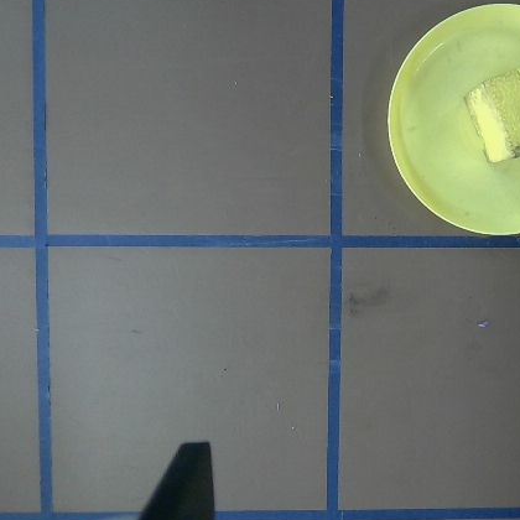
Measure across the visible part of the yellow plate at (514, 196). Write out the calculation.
Physical size ≈ 18.4 cm
Edge pixels: (500, 4), (500, 234)
Apparent size = 234 - 4 = 230 px
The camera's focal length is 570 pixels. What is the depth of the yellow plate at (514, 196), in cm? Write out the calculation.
Distance = focal length * physical size / apparent size = 570 * 18.4 / 230 = 45.6 cm
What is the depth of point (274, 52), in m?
0.467
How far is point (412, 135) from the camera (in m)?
0.472
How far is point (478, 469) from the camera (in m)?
0.499
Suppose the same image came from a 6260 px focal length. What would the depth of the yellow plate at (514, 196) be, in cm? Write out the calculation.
Distance = focal length * physical size / apparent size = 6260 * 18.4 / 230 = 500.8 cm
